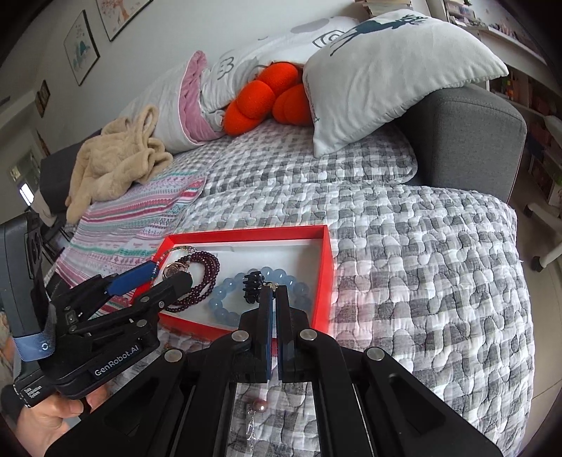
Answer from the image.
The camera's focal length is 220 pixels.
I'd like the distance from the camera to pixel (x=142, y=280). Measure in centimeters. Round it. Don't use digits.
nineteen centimetres
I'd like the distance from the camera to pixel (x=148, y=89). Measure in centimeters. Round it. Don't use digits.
eighty-three centimetres
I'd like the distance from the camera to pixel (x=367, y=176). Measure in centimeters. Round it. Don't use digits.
thirty-two centimetres
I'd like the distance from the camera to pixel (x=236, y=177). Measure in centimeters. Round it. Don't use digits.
forty-four centimetres
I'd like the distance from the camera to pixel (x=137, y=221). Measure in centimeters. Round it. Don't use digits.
fifty-seven centimetres
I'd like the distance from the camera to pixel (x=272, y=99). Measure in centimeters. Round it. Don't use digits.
fifty-seven centimetres
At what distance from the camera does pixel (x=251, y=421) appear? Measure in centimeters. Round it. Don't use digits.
twelve centimetres
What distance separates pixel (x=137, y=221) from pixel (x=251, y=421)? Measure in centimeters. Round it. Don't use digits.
sixty-three centimetres
